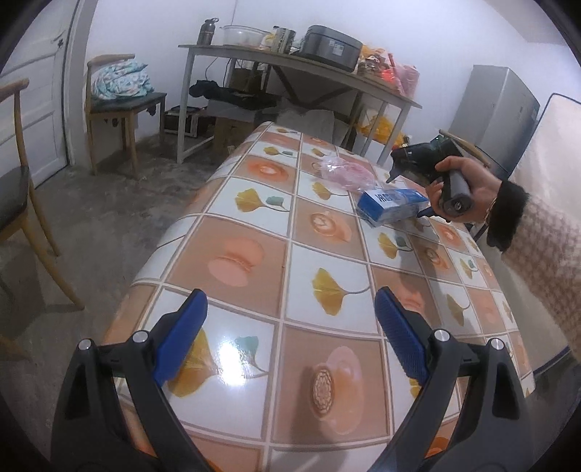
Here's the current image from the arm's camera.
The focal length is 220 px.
- pixel [416, 162] camera distance: 11.8 inches
- 3D dist pixel [443, 242] to pixel [179, 245]: 17.2 inches
- dist pixel [163, 240] to pixel [416, 162]: 14.1 inches
- pixel [308, 202] depth estimate: 12.2 inches
- pixel [356, 116] camera depth: 59.7 inches
